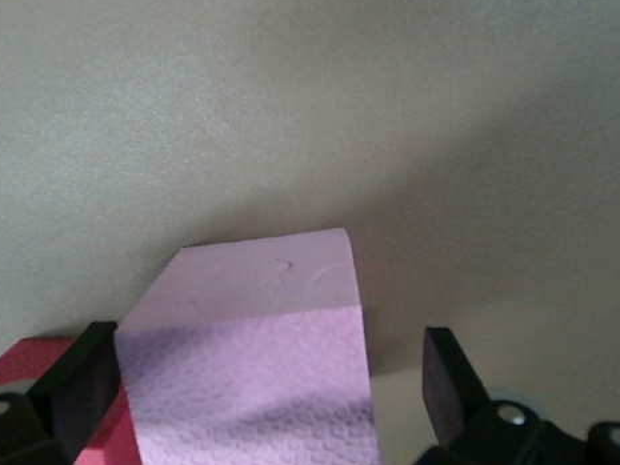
fingertip centering move for the pink block located at (242,348) = left: 4 mm / up: 20 mm
